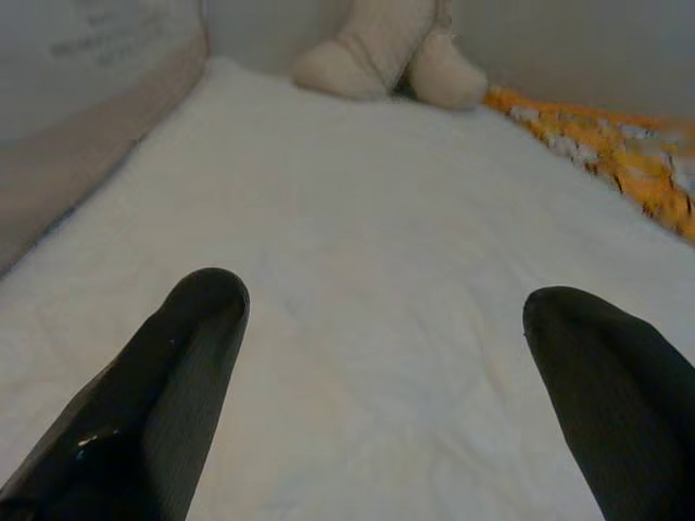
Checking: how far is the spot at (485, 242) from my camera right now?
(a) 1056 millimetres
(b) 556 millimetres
(b)

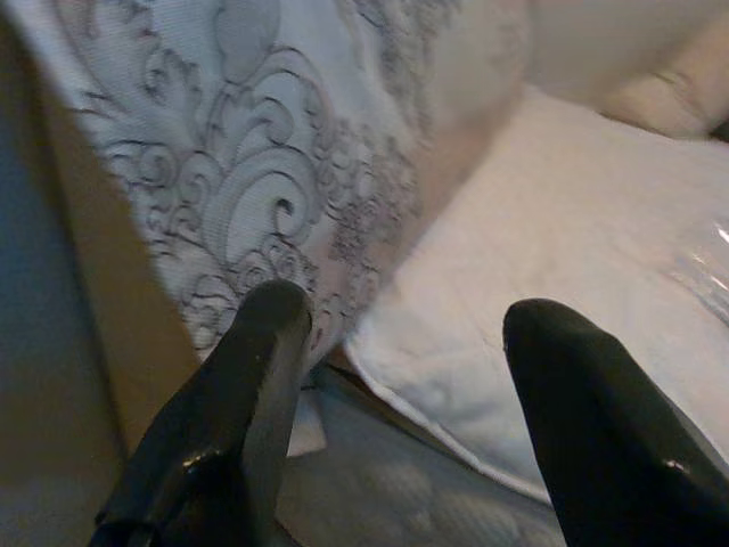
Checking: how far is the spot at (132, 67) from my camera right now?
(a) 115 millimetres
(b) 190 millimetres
(b)

